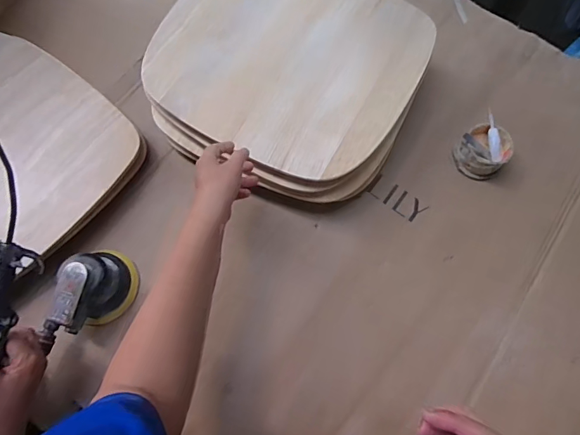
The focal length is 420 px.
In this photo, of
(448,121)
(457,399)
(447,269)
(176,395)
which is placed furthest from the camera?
(448,121)

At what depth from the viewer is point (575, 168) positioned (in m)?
0.769

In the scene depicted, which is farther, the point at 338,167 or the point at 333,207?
the point at 333,207

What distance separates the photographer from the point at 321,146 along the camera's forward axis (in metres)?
0.659

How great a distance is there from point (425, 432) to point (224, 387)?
1.295 ft

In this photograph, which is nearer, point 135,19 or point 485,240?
point 485,240

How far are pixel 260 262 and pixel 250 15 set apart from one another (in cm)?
42.9

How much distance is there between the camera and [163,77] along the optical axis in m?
0.685

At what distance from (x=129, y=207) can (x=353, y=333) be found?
451 mm

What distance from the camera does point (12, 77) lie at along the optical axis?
0.789 metres

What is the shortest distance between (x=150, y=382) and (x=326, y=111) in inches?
18.40

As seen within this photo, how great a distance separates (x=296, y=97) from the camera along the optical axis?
26.96 inches

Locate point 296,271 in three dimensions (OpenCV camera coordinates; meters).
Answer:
(0.012, 0.091, 0.717)

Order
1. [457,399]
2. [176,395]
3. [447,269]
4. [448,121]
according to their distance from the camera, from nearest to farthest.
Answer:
[176,395]
[457,399]
[447,269]
[448,121]

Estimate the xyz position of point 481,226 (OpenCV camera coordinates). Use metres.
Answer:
(0.337, 0.016, 0.733)

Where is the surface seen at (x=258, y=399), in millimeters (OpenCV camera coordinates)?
(-47, 281, 664)

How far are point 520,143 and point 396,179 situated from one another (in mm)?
252

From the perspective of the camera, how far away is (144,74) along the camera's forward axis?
691 mm

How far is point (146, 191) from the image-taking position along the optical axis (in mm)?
780

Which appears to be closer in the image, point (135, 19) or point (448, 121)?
point (448, 121)

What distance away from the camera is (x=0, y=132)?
75.3 cm

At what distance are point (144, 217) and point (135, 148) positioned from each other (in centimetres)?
14.0

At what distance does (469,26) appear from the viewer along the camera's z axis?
875mm
